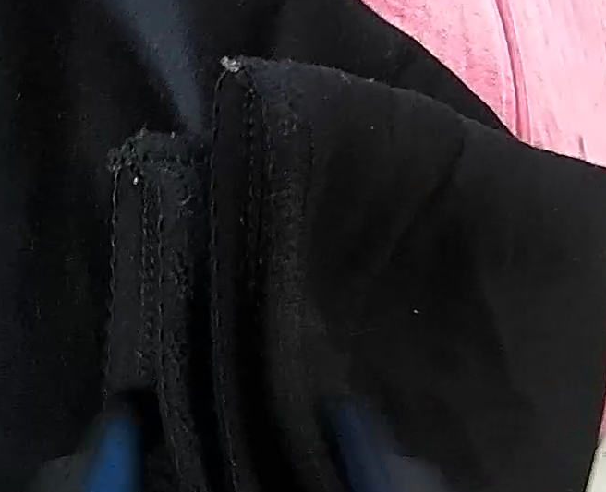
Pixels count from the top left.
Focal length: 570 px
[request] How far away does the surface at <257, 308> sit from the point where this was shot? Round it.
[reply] about 10 centimetres
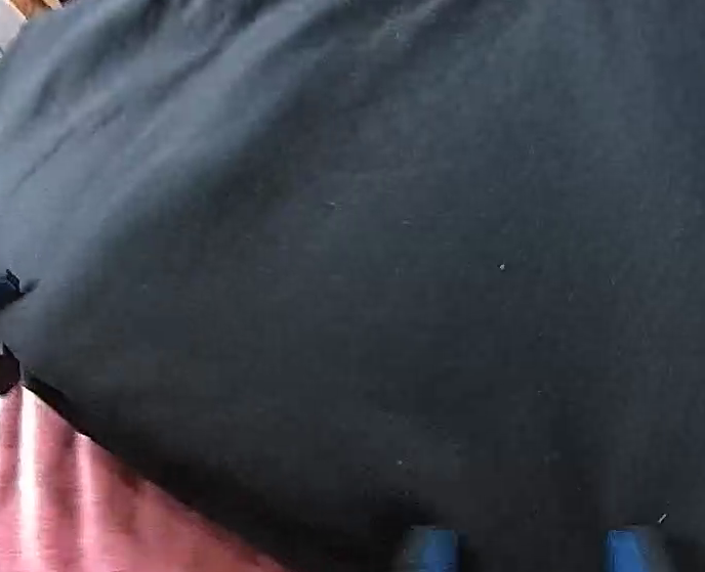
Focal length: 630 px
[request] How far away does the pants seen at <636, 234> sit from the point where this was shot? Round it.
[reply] about 11 centimetres
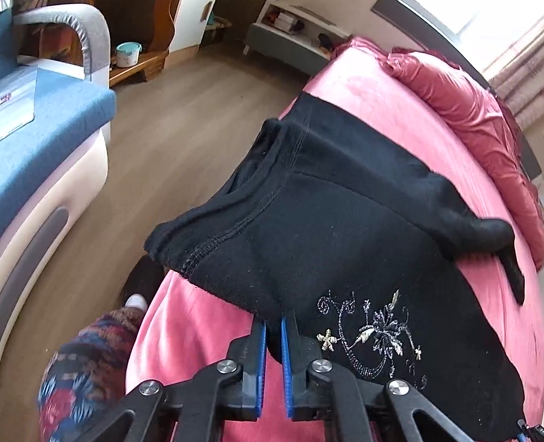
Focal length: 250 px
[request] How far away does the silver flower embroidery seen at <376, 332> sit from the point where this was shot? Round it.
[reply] about 16 centimetres
